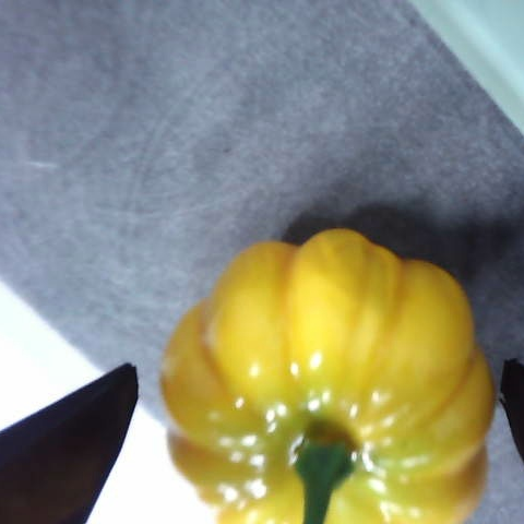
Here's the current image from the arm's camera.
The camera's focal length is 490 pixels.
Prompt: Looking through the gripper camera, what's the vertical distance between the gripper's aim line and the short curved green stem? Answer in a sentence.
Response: Nudge it 0.2 centimetres down.

